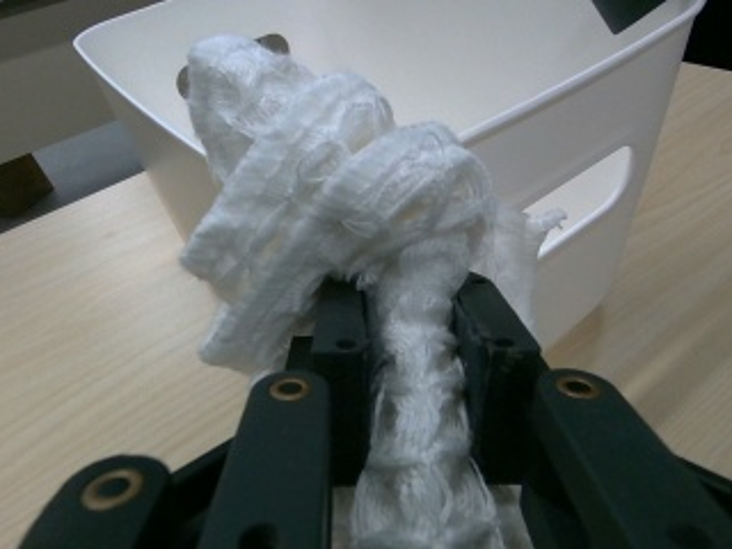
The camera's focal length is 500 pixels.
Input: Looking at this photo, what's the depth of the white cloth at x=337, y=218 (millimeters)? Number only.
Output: 89
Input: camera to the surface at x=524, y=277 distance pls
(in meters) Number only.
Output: 0.131
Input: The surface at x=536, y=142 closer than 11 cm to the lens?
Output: nope
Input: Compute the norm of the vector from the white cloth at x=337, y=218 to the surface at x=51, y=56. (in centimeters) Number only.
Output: 162.9
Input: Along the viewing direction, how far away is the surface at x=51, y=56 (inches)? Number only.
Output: 53.0
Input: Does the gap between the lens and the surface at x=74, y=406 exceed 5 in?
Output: yep
